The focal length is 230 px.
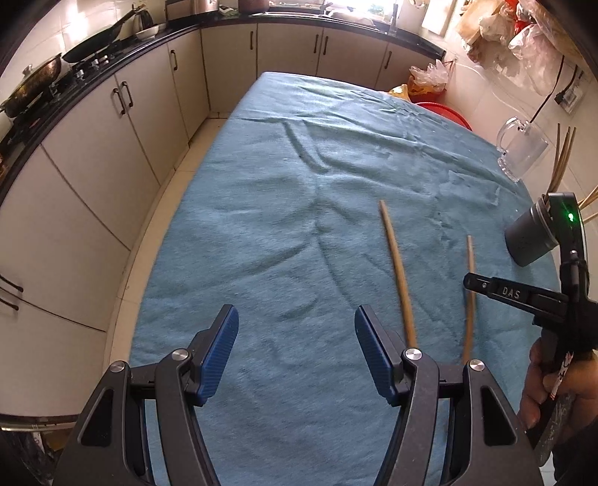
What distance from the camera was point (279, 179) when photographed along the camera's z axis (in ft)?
0.807

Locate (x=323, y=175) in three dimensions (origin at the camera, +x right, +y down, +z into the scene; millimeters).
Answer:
(30, -85, 257)

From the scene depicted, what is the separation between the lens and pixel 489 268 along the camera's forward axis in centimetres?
22.9

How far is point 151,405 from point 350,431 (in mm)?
166

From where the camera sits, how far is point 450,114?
0.672 metres

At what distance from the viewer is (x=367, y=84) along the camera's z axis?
1094mm

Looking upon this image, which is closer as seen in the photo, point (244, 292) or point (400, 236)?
point (244, 292)

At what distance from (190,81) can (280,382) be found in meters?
1.491

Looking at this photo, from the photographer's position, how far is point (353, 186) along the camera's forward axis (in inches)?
9.99

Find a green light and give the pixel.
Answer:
[570,216]

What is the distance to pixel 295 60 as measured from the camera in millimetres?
1018

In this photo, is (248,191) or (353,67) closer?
(248,191)

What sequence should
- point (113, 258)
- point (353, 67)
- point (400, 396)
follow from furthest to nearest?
1. point (353, 67)
2. point (113, 258)
3. point (400, 396)

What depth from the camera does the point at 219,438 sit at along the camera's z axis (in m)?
0.127

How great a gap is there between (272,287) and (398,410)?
15.9 cm

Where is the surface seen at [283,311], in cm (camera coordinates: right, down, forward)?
(-1.2, 5.1, 18.3)

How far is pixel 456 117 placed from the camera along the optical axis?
2.152 feet

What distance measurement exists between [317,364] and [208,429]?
0.106m
